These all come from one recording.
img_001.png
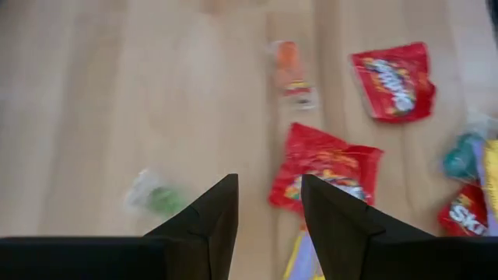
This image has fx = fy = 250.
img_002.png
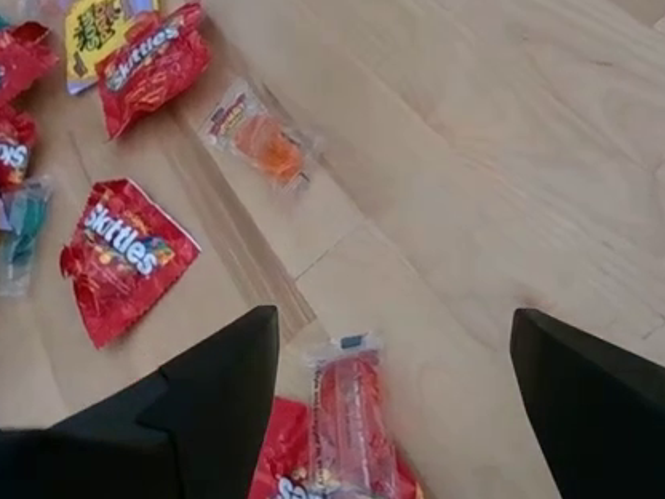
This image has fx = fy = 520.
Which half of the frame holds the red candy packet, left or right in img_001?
right
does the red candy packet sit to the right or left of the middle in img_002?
left
